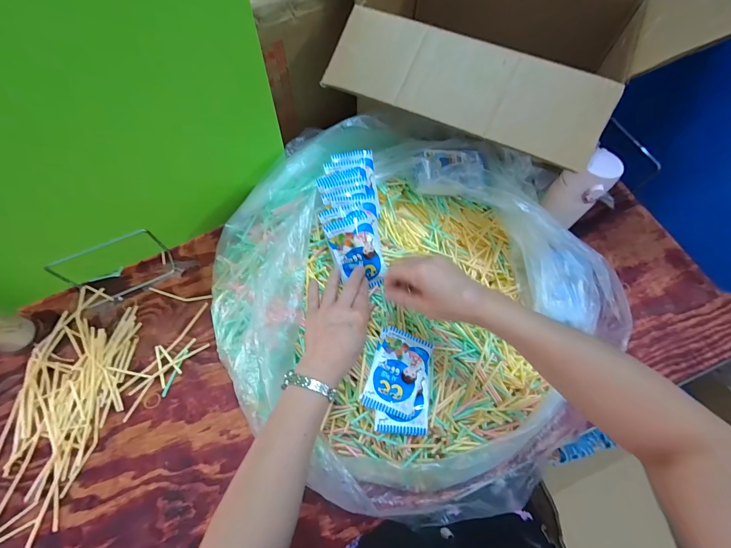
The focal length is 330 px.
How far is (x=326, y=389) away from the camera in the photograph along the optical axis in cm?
37.1

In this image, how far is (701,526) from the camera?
9.25 inches

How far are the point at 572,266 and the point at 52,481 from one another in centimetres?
76.1

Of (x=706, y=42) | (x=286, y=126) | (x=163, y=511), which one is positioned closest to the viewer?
(x=706, y=42)

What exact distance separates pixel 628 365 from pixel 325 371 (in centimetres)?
29.1

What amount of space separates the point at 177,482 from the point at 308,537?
0.619 ft

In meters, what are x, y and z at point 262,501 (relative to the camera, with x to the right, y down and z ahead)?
(-0.094, 0.208, 0.303)

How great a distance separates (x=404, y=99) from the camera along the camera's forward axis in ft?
1.517

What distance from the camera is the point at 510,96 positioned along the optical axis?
1.468 feet

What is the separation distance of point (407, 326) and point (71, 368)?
0.498 m

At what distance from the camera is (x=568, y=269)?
472 mm

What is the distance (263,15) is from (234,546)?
0.640 meters

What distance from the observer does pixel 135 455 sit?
0.457m

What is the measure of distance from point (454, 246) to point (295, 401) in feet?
1.137

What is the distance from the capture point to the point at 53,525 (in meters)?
0.422

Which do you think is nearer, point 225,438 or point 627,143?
point 225,438

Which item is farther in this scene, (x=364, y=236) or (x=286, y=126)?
(x=286, y=126)

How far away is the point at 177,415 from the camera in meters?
0.479

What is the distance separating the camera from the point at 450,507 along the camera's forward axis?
0.399m

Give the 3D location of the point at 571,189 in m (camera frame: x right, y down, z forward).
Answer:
(0.302, -0.124, 0.486)

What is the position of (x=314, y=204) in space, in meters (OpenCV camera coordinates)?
(-0.075, -0.101, 0.484)

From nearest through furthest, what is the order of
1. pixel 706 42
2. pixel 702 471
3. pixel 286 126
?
pixel 702 471, pixel 706 42, pixel 286 126
